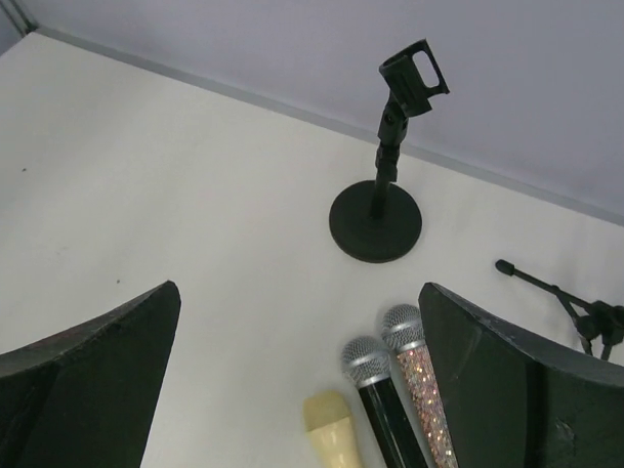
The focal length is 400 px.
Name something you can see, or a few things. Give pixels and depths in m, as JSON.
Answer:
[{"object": "black round-based stand", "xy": [375, 221], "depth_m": 0.493}, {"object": "small black tripod", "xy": [587, 307], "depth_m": 0.397}]

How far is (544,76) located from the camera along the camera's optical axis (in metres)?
0.42

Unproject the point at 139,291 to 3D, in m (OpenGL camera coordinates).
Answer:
(-0.203, -0.068, -0.470)

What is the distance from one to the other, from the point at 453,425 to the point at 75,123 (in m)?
0.67

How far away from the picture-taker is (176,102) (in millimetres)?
624

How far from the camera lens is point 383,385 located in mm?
377

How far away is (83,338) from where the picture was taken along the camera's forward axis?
0.09 meters

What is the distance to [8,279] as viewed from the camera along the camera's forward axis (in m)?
0.48

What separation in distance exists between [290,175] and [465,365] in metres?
0.46

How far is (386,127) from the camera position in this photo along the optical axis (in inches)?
13.89

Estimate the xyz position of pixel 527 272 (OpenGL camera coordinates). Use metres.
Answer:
(0.254, -0.046, -0.472)

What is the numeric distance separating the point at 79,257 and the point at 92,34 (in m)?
0.45

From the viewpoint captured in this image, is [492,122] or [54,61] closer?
[492,122]

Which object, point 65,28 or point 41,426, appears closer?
point 41,426

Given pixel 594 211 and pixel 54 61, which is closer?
pixel 594 211

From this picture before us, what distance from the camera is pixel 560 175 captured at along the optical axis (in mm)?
519

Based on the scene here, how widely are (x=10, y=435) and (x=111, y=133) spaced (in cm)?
61.6

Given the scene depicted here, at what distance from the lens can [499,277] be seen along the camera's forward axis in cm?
47.0
